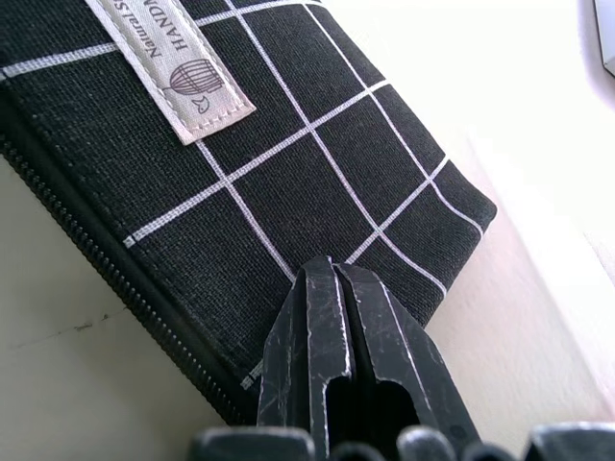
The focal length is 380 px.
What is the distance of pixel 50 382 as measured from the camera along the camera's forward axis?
79 millimetres

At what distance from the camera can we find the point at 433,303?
11.9 cm

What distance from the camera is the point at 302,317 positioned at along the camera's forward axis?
7.1 cm

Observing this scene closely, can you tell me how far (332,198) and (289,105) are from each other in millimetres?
32

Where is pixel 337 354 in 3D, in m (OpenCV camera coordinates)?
(0.006, 0.020, 0.061)

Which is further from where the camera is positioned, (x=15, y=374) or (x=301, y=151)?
(x=301, y=151)

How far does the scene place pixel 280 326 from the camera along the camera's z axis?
0.238 feet

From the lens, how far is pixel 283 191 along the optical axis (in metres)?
0.105

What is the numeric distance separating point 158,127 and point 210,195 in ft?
0.068

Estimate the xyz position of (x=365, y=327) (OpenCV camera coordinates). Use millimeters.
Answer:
(11, 17, 66)

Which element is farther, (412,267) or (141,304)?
(412,267)

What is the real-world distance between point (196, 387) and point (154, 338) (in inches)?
0.57

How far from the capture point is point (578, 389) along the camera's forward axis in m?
0.154

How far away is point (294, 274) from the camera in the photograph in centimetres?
9.8

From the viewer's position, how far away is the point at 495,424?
125mm

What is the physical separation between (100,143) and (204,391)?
0.192 feet

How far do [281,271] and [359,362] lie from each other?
0.128ft

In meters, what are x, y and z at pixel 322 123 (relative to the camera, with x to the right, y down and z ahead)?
(0.006, -0.034, 0.120)

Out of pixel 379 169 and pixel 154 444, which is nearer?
pixel 154 444

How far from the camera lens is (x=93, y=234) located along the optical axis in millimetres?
78

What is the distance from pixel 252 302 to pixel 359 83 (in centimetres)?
8.9
